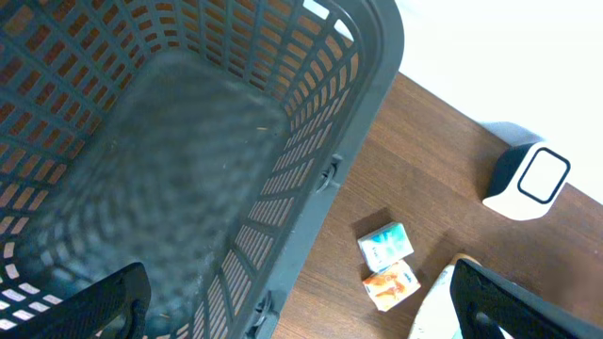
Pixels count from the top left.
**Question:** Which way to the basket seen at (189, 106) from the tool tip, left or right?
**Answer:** The answer is left.

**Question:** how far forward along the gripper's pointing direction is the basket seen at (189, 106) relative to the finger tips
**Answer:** 0.366 metres along the approach axis.

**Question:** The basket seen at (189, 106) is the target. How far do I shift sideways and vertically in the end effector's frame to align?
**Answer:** The gripper should go 0.164 metres to the left and 0.040 metres down.

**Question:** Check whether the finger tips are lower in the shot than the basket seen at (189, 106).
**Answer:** Yes.

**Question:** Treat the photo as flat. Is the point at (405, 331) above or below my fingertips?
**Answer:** The point at (405, 331) appears below the fingertips in the photo.

